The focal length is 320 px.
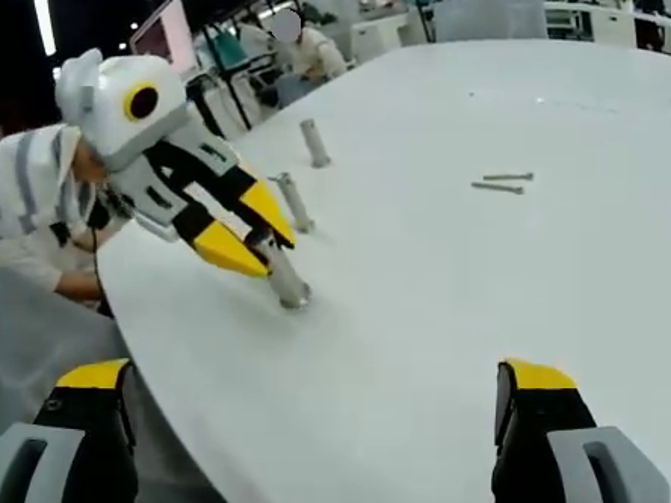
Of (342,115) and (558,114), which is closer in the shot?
(558,114)

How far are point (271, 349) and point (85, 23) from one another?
207.76 inches

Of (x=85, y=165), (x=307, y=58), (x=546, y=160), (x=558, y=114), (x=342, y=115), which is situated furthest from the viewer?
(x=307, y=58)

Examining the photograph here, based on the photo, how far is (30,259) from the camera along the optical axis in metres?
0.51

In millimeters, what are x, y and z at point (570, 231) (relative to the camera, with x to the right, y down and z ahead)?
(187, -11, 205)

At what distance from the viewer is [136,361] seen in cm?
24.8

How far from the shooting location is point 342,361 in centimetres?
19.9

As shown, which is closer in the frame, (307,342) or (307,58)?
(307,342)

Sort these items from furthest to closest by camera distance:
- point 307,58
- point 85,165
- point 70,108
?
point 307,58
point 85,165
point 70,108

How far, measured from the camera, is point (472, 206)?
26.7 centimetres

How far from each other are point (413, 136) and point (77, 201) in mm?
400

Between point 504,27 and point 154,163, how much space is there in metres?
1.10

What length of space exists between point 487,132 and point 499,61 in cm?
41.9

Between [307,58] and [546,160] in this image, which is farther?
[307,58]

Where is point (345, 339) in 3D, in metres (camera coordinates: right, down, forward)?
(0.007, 0.059, 0.212)

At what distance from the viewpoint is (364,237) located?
283 mm

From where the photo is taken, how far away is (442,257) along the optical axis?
0.776ft

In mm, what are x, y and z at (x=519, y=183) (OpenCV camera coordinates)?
(176, -61, 266)

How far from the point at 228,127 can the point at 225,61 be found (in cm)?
49.6

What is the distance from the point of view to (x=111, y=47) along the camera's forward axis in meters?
3.47

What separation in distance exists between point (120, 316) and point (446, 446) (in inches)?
13.93

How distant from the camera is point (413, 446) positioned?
144 millimetres

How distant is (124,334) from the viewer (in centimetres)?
28.4
